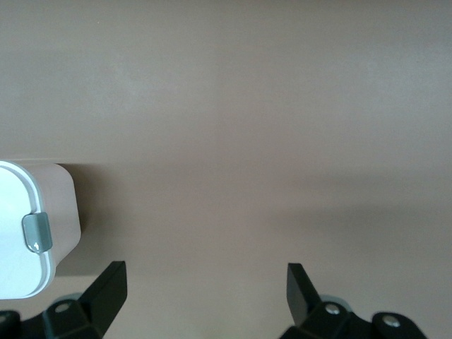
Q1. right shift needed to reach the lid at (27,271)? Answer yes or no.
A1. no

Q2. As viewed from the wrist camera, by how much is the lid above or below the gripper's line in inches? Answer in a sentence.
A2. According to the wrist camera, the lid sits relative to the claw's center line at 5.4 inches down.

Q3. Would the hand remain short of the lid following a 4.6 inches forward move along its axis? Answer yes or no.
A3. yes

